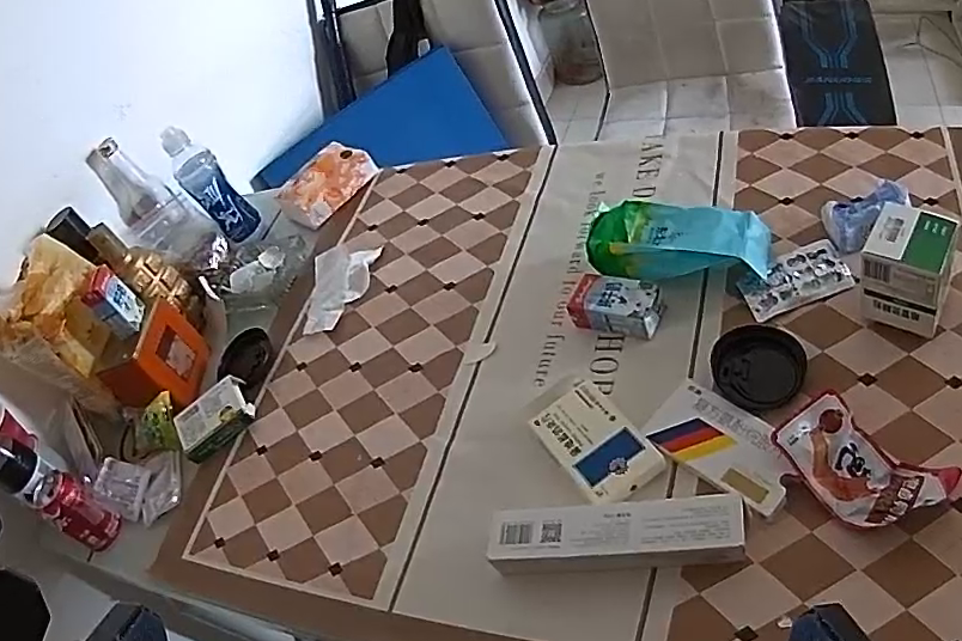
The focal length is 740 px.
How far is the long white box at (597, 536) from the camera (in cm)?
55.4
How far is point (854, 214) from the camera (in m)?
0.61
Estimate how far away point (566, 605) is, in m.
0.54
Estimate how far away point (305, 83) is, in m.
1.31
